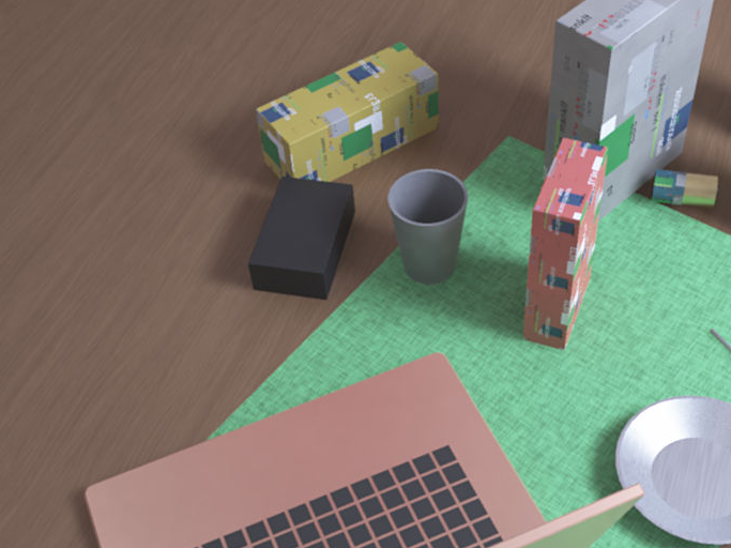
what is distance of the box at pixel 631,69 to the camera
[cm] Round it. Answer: Around 101 cm.
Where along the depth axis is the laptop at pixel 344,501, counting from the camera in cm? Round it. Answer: Around 93 cm.
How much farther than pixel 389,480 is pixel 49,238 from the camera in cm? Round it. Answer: Around 23 cm.
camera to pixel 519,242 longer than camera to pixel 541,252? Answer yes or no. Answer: Yes.
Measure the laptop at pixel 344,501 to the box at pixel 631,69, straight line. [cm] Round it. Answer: Around 46 cm.
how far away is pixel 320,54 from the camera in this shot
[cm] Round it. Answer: Around 135 cm.
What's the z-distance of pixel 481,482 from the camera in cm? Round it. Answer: Around 94 cm.
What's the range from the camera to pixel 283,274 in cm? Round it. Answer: Around 108 cm.
